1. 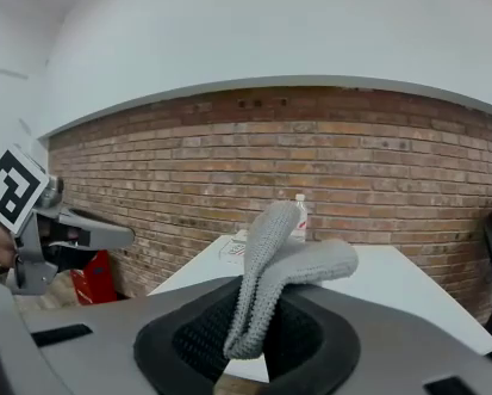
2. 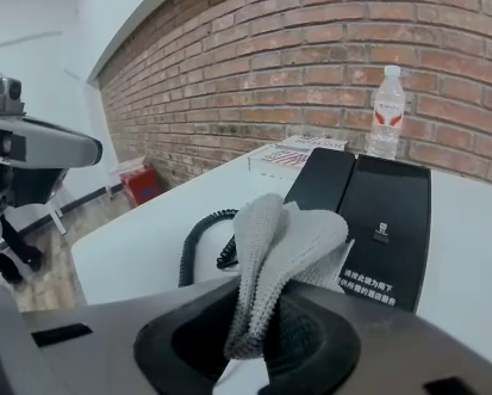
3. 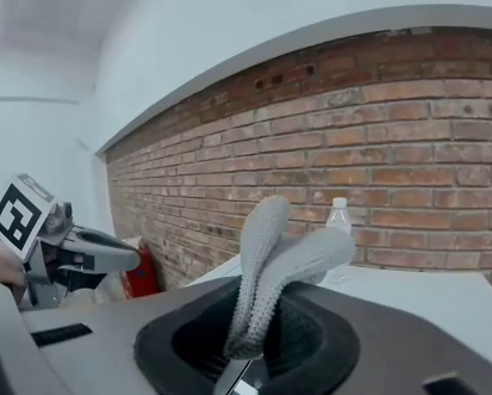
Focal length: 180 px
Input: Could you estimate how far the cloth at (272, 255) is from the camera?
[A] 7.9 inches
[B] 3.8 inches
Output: [B]
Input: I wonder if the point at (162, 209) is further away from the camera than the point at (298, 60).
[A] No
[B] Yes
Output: [B]
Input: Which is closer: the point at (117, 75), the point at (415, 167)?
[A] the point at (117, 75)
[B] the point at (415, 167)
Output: [B]
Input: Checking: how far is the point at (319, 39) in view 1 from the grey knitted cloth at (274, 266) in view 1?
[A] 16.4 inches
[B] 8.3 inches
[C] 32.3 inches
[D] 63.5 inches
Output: [C]
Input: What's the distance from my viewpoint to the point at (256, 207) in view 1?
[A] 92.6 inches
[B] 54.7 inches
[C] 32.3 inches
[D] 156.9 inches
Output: [C]
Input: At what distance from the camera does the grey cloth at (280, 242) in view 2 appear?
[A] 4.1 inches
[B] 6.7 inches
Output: [A]
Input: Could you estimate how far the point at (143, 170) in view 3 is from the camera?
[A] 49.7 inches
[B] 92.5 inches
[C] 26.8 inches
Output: [A]
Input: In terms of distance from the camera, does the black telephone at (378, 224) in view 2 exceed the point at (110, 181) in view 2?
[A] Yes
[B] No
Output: [B]
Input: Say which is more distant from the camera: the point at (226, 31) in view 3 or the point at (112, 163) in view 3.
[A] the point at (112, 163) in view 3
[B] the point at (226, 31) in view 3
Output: [A]
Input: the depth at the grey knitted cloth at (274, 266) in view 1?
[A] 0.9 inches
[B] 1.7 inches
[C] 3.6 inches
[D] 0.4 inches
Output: [C]
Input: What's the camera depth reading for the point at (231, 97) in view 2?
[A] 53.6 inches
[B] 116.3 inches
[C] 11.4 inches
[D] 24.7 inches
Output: [D]
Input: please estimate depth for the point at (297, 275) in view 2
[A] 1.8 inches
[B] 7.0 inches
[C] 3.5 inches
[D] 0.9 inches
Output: [C]
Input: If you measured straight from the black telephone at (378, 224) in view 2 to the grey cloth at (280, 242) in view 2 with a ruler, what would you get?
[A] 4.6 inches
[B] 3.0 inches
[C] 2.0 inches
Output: [B]
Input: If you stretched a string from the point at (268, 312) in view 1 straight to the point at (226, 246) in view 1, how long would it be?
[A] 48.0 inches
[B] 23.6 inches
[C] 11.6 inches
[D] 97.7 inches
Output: [B]
